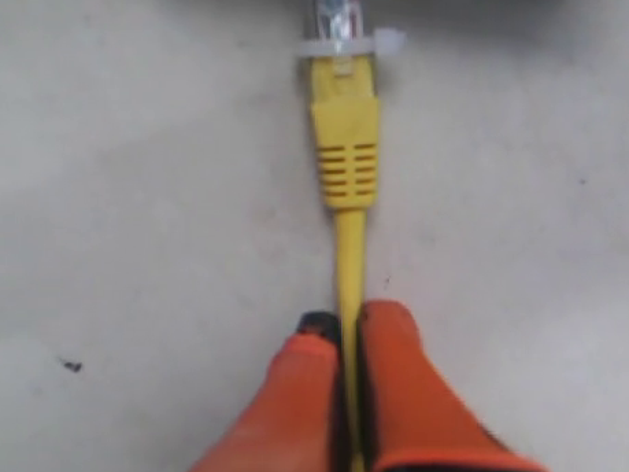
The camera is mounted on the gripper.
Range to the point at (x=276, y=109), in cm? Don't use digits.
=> Twelve centimetres
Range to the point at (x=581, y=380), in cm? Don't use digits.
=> Fourteen centimetres
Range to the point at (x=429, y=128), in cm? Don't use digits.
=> Twelve centimetres
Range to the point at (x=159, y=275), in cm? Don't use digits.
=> Twelve centimetres
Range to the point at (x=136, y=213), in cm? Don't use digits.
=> Twelve centimetres
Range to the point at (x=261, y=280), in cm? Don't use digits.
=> Thirteen centimetres
